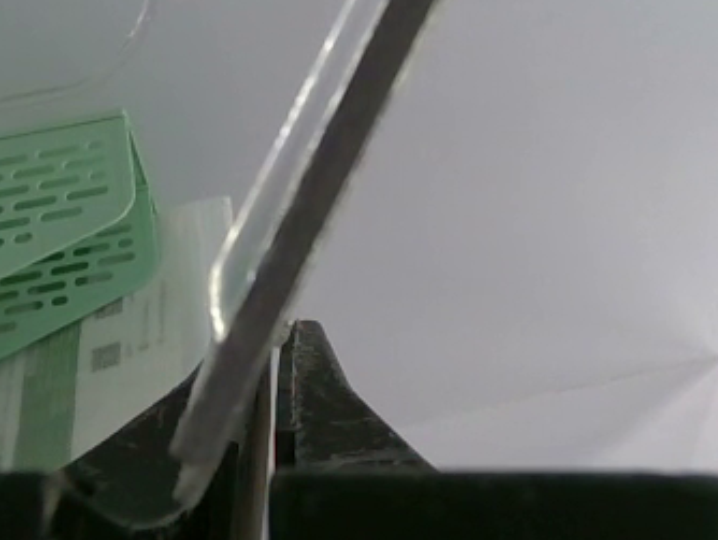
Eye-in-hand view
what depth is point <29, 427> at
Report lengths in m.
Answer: ~0.499 m.
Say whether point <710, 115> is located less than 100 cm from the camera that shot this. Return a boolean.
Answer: True
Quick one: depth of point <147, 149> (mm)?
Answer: ~674 mm.
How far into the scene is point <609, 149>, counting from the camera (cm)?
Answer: ~81.3 cm.
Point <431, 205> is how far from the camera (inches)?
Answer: ~32.2 in.
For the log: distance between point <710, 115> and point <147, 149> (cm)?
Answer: ~52.2 cm.
